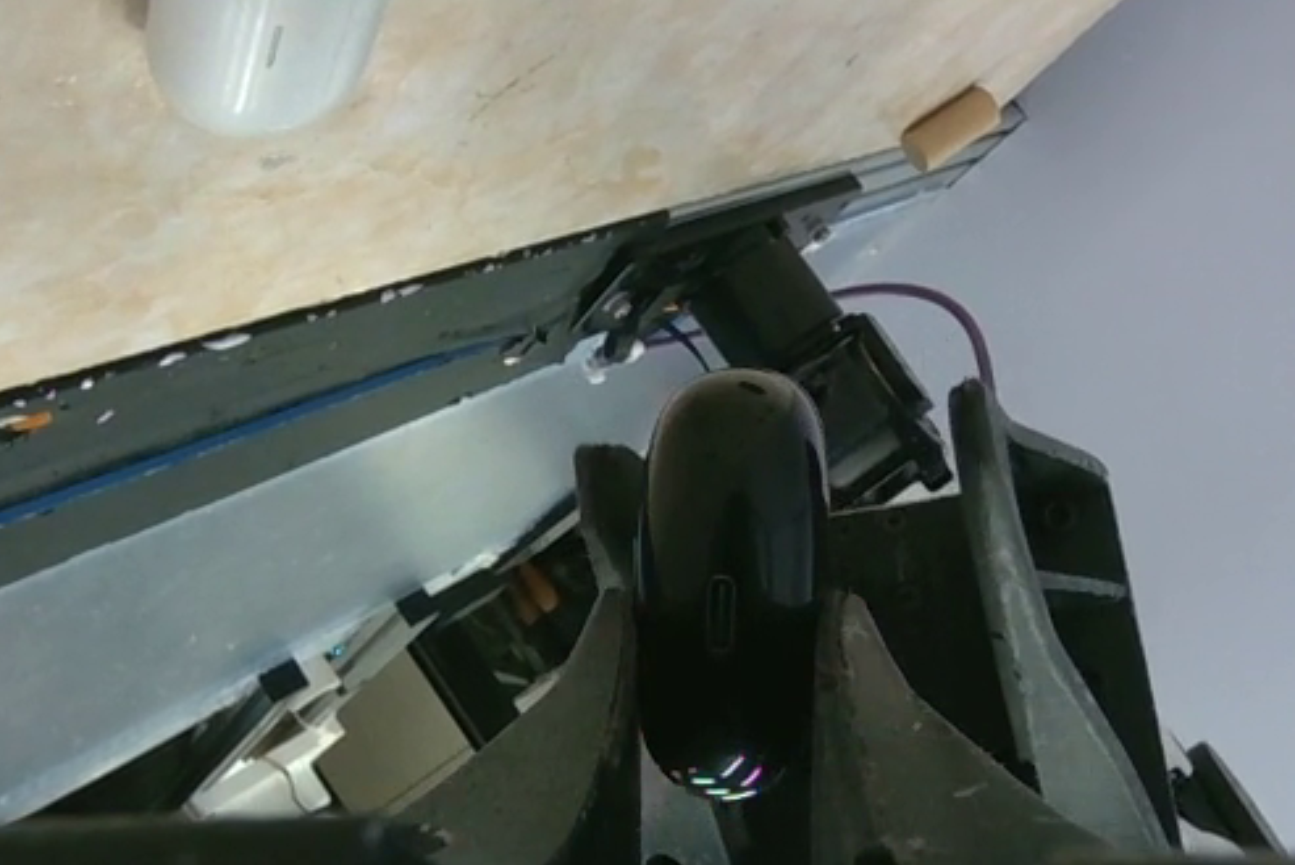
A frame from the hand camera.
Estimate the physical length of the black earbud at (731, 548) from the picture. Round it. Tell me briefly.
Around 5 cm, longest side.
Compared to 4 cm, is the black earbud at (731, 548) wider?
Nope.
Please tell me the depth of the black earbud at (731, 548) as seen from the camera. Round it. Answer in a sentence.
I'd estimate 13 cm.
